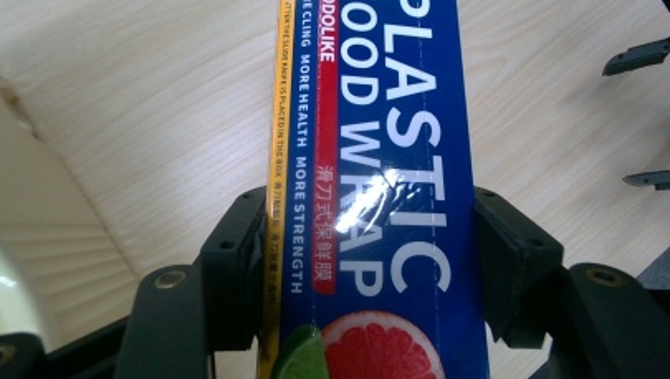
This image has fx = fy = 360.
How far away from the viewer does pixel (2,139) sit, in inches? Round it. ~7 inches.
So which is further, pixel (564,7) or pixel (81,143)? Pixel (564,7).
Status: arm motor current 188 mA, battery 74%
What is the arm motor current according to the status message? 188 mA
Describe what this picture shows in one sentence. A black gripper has its jaws on either side of a mostly blue box of plastic food wrap, above a light wood-grain surface.
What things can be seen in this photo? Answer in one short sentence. A box of plastic food wrap, black gripper jaws, a light wood-grain surface and a pale object at the left edge.
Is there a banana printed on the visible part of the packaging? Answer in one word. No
